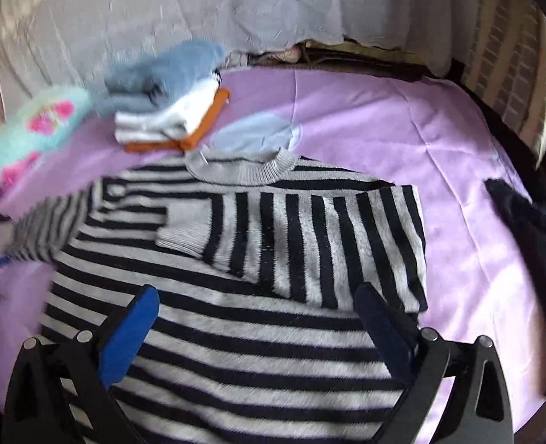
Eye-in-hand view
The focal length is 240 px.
1. What's the camera depth reading for the purple sheet near [395, 128], in cm? Answer in a sentence.
Along the camera's viewing axis, the purple sheet near [395, 128] is 36.7 centimetres out.
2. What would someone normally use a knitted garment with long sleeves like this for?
It is normally worn on the upper body to keep warm.
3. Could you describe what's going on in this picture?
A black and grey striped sweater is spread out on a purple sheet, with one sleeve folded across its front and the other stretched out to the side. A small pile of folded cloths sits behind it. Two dark gripper arms with blue inner pads reach in from the bottom of the view.
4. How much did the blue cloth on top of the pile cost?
I can't tell its price from the photo.
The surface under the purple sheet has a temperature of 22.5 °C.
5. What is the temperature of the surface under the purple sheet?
22.5 °C
